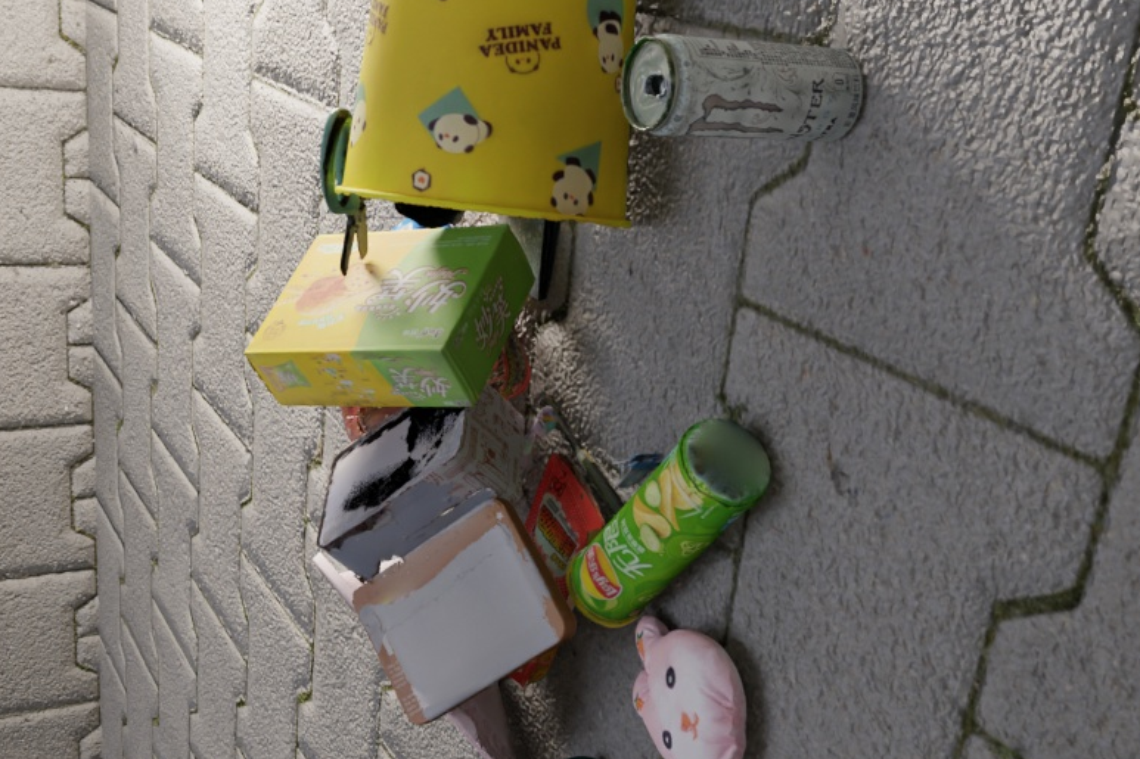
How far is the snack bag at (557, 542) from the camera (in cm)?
120.7
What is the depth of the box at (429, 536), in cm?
114.3
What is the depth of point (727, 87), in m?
0.796
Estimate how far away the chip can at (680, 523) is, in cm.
101.6
